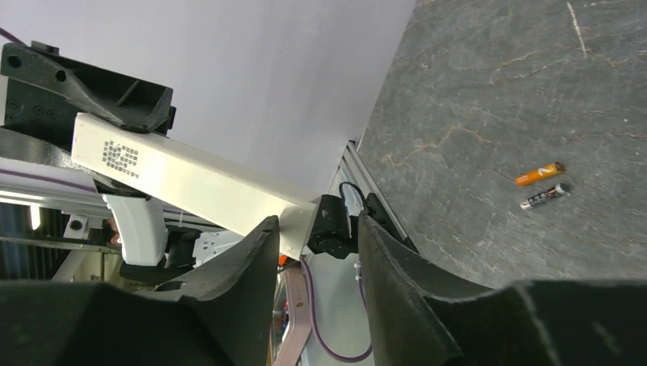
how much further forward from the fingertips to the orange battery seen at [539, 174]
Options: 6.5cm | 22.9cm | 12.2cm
12.2cm

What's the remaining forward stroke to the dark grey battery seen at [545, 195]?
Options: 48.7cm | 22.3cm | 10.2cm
10.2cm

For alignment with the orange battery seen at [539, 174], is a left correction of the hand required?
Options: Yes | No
No

